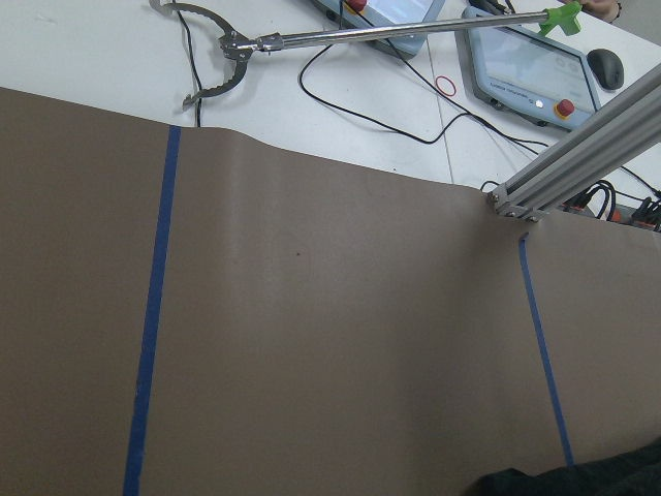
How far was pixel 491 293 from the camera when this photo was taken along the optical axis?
0.514m

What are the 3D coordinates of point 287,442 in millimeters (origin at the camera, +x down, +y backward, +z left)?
(148, -370, 33)

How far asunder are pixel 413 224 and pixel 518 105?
44.3 centimetres

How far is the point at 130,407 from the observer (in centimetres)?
33.8

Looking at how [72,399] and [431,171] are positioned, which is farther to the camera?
[431,171]

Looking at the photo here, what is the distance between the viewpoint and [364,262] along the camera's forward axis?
1.533 ft

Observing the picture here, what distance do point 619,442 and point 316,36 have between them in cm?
62.2

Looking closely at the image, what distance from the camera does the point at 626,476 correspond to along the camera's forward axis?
467 millimetres

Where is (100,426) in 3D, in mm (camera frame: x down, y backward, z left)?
(119, -326, 157)

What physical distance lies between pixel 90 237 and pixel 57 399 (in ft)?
0.403

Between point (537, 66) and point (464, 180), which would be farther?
point (537, 66)

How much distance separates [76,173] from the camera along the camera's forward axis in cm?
39.3

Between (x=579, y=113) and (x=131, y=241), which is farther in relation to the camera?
(x=579, y=113)

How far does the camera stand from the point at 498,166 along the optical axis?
776 mm

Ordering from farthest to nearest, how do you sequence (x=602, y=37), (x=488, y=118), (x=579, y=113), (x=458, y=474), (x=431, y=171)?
(x=602, y=37) → (x=579, y=113) → (x=488, y=118) → (x=431, y=171) → (x=458, y=474)

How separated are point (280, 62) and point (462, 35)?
1.323ft

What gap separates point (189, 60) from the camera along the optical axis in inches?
24.46

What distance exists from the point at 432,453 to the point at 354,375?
94mm

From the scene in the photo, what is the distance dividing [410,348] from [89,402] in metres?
0.268

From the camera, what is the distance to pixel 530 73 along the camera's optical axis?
0.880 metres

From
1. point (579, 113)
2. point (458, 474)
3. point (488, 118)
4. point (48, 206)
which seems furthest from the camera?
point (579, 113)

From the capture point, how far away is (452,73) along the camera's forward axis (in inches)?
32.82

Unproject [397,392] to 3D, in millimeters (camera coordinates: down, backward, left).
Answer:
(124, -423, -58)
